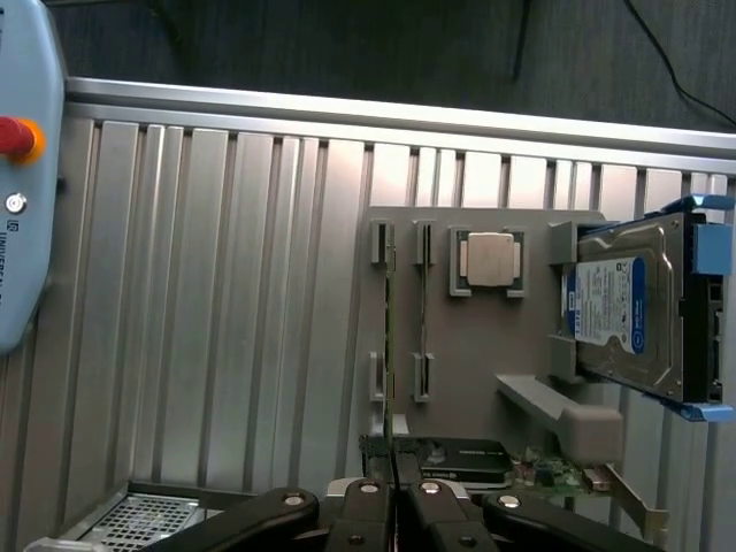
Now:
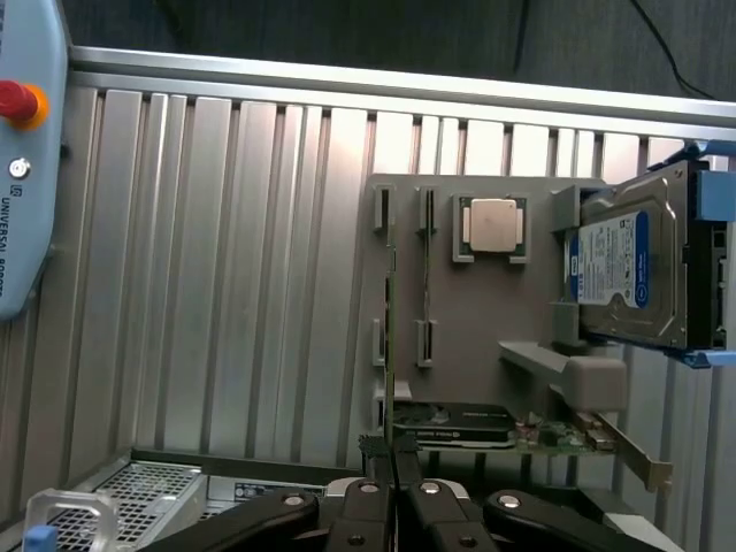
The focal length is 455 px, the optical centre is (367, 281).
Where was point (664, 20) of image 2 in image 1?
[663, 29]
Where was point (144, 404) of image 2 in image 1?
[141, 436]
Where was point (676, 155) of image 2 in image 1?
[673, 206]
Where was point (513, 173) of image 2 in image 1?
[510, 203]
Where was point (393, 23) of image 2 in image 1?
[393, 33]
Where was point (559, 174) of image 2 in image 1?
[557, 204]
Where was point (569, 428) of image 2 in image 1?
[566, 465]
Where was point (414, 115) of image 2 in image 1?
[411, 146]
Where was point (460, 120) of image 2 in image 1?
[458, 151]
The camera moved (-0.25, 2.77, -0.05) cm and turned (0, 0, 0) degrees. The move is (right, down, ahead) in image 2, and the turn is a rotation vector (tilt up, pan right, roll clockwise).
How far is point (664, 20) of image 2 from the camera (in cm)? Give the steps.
Same point in image 1: (663, 29)
Lens distortion: small
With the camera's turn undone = (663, 29) rotated by (0, 0, 0) degrees = (663, 29)
Disparity in y = 29 - 20 = 9 px, too small to triangulate
Depth: about 131.3 cm
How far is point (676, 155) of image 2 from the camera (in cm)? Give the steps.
Same point in image 1: (673, 206)
Lens distortion: small
With the camera's turn undone = (673, 206) rotated by (0, 0, 0) degrees = (673, 206)
Disparity in y = 206 - 155 = 51 px
Pixels from centre = 206 - 281 = -75 px
Depth = (focal length * move down - pixels from centre * move ahead) / disparity = (455 * 2.77 - (-75) * (-0.05)) / 51 = (1260.35 - 3.75) / 51 = 1256.6 / 51 = 24.6 cm
